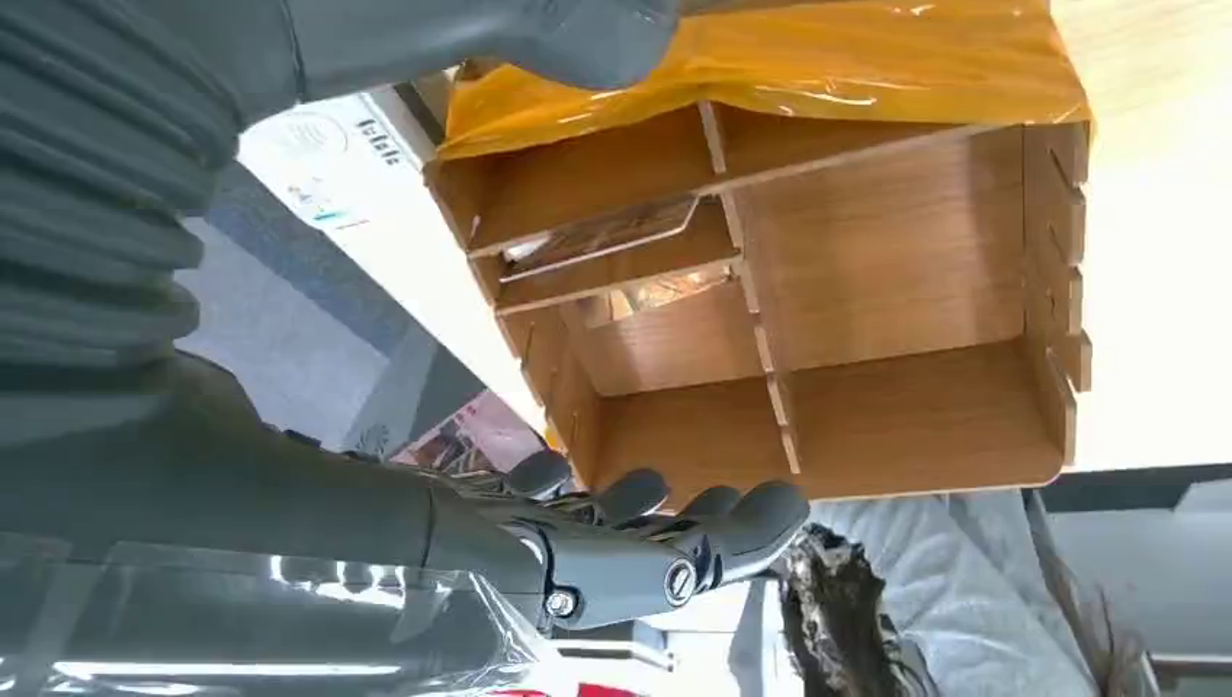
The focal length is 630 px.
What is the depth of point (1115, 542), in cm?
240.5
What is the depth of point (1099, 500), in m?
2.459
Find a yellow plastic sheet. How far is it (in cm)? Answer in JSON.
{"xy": [814, 58], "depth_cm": 17.9}
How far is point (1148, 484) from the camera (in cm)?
229.5
